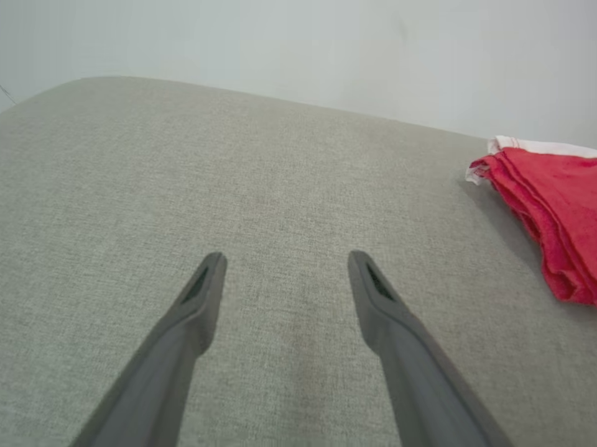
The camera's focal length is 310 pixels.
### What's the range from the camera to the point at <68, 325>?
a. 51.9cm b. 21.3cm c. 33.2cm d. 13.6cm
d. 13.6cm

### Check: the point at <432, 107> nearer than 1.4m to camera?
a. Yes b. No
a. Yes

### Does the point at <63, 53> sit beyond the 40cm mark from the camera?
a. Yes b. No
a. Yes

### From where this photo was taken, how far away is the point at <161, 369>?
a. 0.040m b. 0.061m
b. 0.061m

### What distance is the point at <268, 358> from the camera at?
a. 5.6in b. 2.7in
a. 5.6in

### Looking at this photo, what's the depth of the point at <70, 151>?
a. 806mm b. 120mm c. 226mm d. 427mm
c. 226mm

